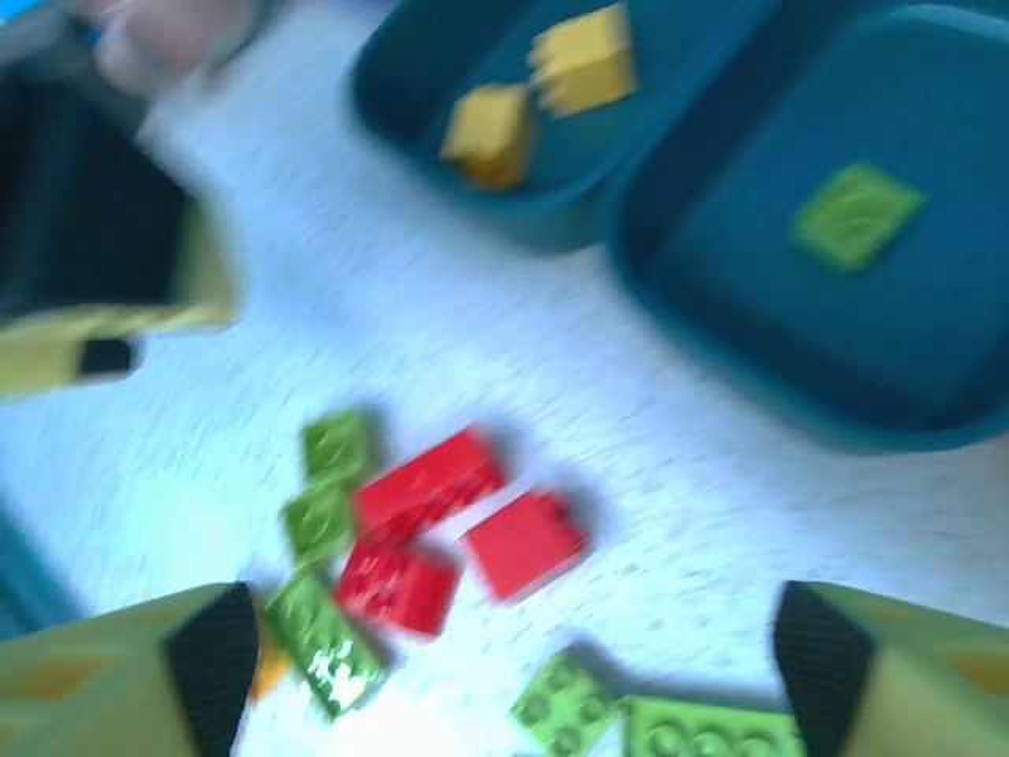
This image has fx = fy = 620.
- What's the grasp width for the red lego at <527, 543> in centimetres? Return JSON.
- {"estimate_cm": 4.0}
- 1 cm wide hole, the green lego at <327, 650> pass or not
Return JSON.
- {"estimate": false}
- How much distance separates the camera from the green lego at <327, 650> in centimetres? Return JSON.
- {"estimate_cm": 27.4}
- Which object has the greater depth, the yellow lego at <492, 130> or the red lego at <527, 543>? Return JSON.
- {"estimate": "yellow lego"}
